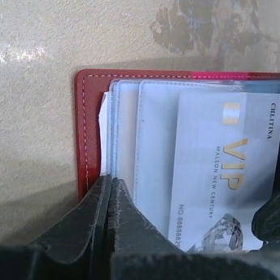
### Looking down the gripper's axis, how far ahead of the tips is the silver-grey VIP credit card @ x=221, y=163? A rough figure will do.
1cm

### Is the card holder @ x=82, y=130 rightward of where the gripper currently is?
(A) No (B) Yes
A

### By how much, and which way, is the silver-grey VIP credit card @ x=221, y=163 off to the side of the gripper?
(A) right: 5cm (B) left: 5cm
A

